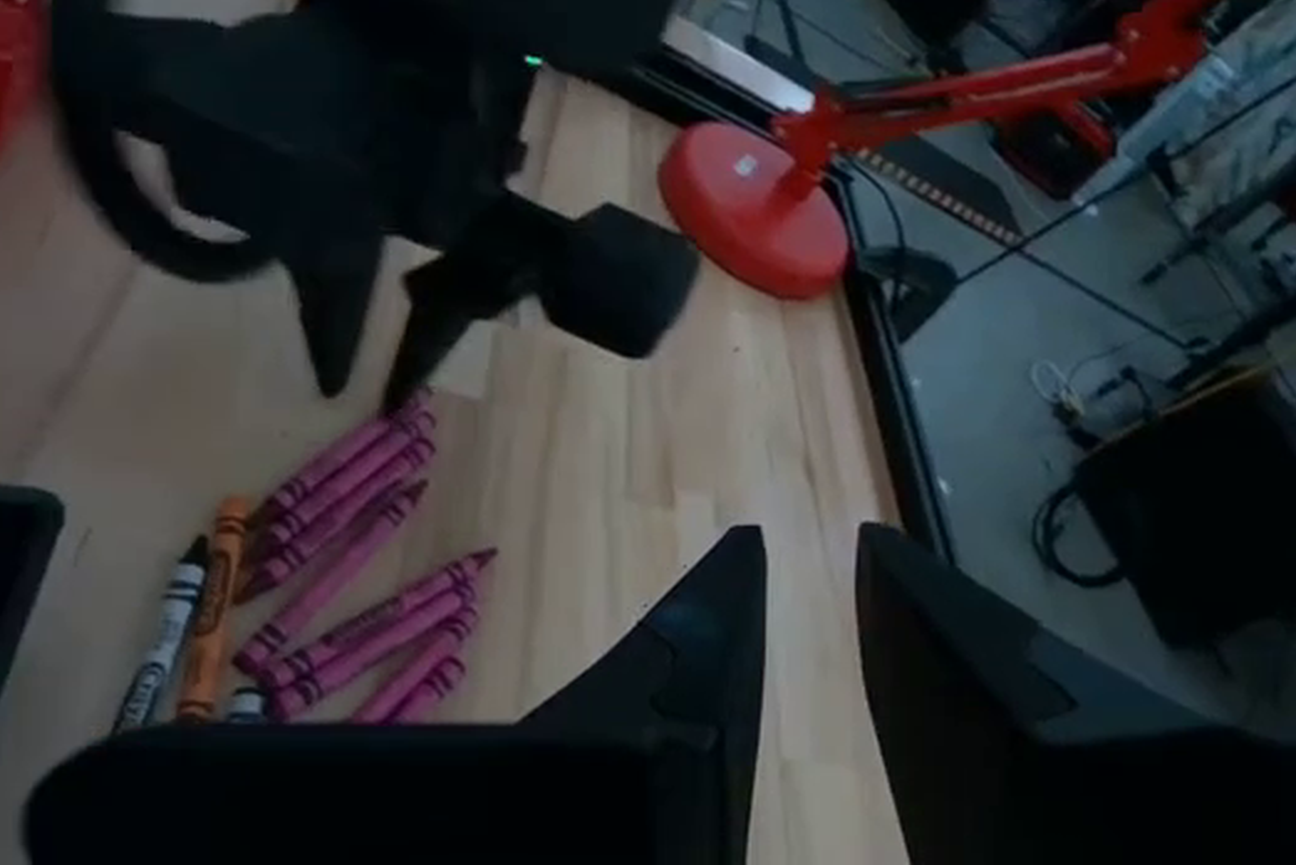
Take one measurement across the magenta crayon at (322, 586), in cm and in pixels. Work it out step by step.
Real size ≈ 8.9 cm
Endpoints: (243, 668), (425, 482)
Apparent size = √((425 - 243)² + (668 - 482)²) = 260 px
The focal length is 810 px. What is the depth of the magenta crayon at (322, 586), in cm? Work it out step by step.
Distance from the camera = focal length × real size / apparent size = 810 × 8.9 / 260 = 27.7 cm
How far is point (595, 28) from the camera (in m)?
0.170
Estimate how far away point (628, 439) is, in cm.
39.1
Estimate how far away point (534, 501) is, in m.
0.340
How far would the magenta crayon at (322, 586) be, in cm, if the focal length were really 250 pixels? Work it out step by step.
Distance from the camera = focal length × real size / apparent size = 250 × 8.9 / 260 = 8.6 cm
